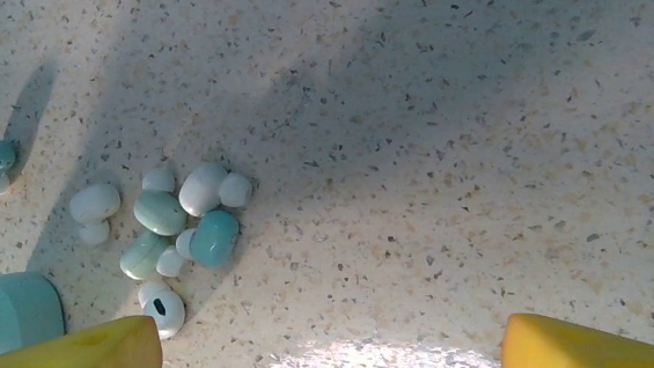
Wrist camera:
1. distance left right from fingers to the earbuds seen at <160, 212>? Measure in m.
Left 0.064 metres
2. Along the gripper's pointing direction, how far is the fingertip plane from the earbuds seen at <160, 212>? Measure in m.
Roughly 0.080 metres
